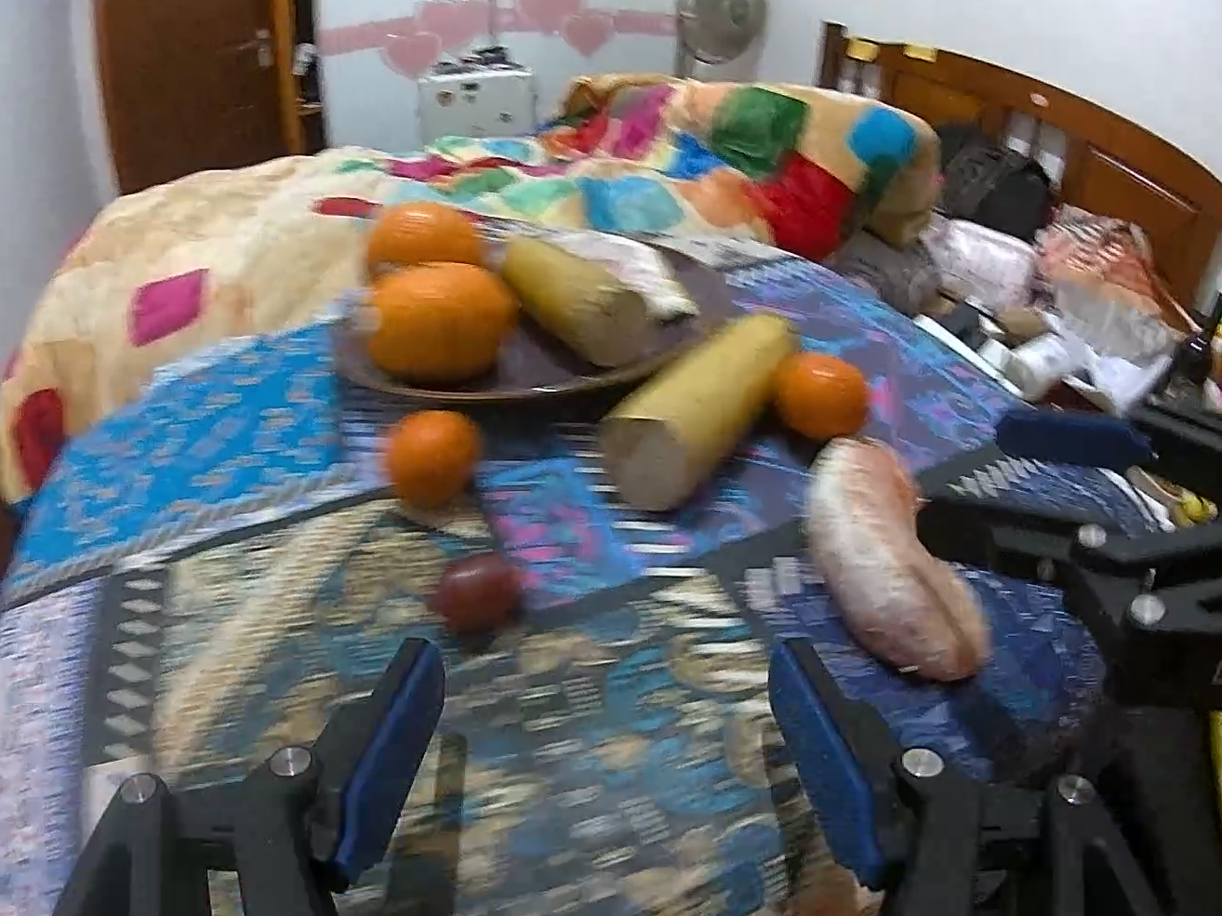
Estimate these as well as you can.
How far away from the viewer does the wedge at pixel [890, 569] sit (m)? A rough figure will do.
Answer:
I'd say 0.13 meters.
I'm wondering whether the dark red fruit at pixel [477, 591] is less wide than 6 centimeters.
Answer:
yes
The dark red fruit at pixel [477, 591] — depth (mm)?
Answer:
Its depth is about 143 millimeters.
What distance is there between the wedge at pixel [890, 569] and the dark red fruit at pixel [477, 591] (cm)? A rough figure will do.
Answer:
My estimate is 11 centimeters.
